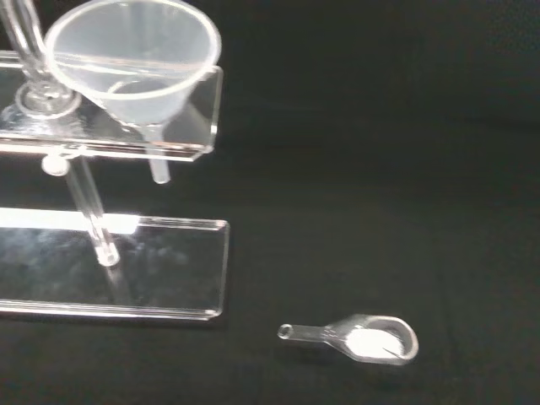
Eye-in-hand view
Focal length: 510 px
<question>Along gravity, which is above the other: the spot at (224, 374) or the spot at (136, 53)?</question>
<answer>The spot at (136, 53) is higher.</answer>
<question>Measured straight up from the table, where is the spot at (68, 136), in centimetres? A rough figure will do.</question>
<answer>It's 18 centimetres up.</answer>
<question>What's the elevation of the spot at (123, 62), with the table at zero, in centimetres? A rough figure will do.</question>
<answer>It's 20 centimetres up.</answer>
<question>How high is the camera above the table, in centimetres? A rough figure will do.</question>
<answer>The camera is at 39 centimetres.</answer>
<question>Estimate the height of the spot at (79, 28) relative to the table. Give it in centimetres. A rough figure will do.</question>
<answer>Its height is 22 centimetres.</answer>
